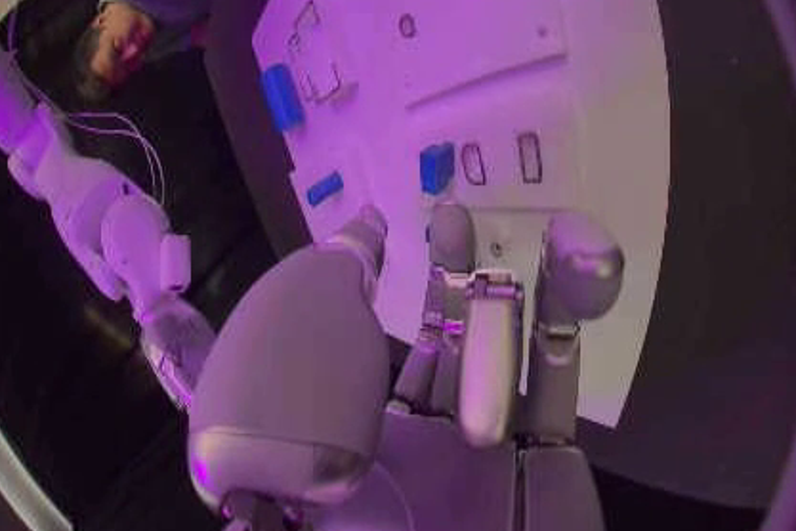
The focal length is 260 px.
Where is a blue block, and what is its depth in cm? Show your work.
Pixel: (279, 90)
Opposite edges: (272, 68), (292, 126)
Size in pixels = √((292 − 272)² + (126 − 68)²) = 61 px
Real size ≈ 5.4 cm
Distance = focal length × real size / size in pixels = 260 × 5.4 / 61 = 23.0 cm
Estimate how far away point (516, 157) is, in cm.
11.8
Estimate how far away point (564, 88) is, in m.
0.090
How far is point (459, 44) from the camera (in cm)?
11.2
